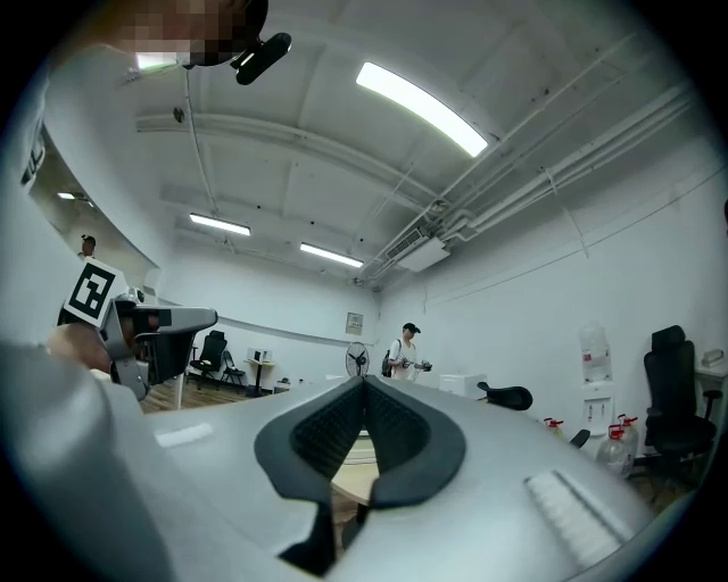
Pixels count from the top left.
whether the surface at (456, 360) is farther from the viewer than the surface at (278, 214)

no

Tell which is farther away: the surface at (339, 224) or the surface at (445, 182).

the surface at (339, 224)

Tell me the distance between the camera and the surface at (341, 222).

317 cm

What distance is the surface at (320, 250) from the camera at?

301 cm

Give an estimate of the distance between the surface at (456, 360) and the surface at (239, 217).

482 cm

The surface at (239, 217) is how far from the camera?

294 cm

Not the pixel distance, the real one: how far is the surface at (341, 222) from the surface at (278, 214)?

126 cm

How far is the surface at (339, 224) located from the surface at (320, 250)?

70 cm

